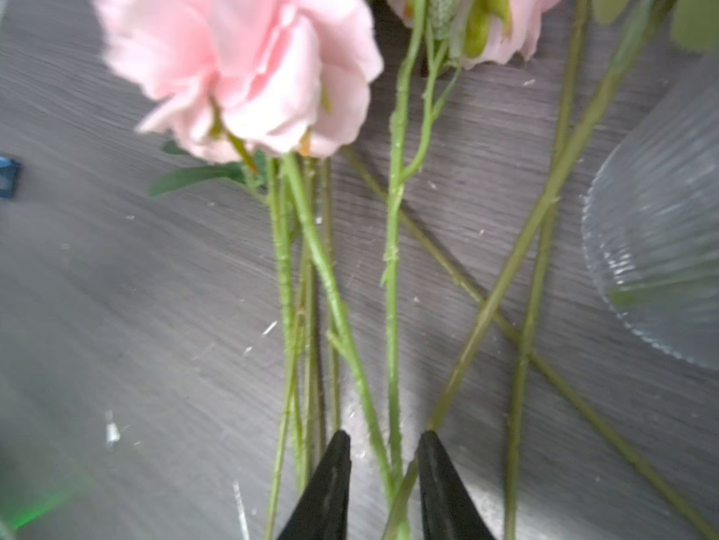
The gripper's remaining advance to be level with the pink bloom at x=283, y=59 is 2.8 centimetres.
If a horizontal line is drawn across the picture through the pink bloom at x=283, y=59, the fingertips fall below it.
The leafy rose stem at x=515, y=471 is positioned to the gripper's right.
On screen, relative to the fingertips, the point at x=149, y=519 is lower.
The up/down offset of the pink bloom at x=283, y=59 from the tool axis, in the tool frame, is 9.8 centimetres up.
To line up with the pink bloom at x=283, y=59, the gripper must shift left.
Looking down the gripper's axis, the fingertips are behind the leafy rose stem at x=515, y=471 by 1.0 centimetres.
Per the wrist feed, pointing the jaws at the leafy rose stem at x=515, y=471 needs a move down.
